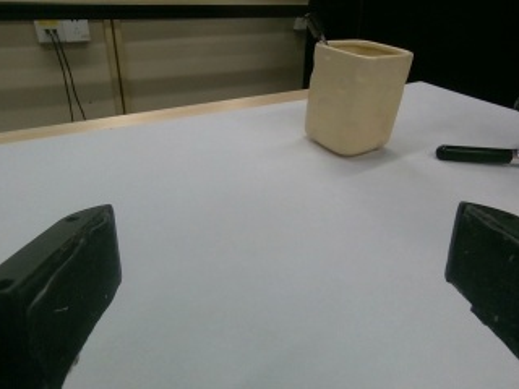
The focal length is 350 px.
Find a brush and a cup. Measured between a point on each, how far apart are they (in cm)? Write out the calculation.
Brush: pixel (510, 154), depth: about 38.7 cm
Cup: pixel (356, 96), depth: about 35.0 cm
Difference in the image plane: about 19.1 cm
Depth difference = 38.7 - 35.0 = 3.7 cm
Distance = sqrt(difference in the image plane^2 + depth difference^2) = sqrt(19.1^2 + 3.7^2) = 19.5 cm
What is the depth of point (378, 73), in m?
0.341
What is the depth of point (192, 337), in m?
0.194
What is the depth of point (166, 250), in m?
0.253
